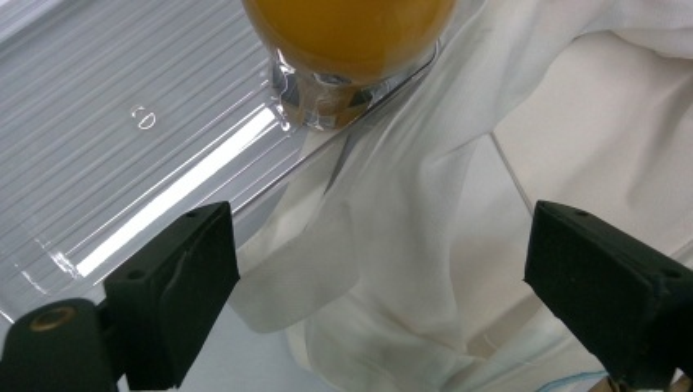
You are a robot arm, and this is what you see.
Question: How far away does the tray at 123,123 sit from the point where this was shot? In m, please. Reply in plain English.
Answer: The tray at 123,123 sits 0.199 m from the camera.

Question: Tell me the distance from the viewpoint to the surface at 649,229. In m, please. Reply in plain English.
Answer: The distance between the lens and the surface at 649,229 is 0.217 m.

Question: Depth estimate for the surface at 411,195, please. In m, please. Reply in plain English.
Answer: The camera sees the surface at 411,195 at a depth of 0.157 m.

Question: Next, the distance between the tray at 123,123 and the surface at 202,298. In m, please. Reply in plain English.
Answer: The tray at 123,123 and the surface at 202,298 sit about 0.165 m from each other.

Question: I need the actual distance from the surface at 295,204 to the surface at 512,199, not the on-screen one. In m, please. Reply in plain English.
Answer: Measured point to point, the surface at 295,204 and the surface at 512,199 are 0.143 m apart.

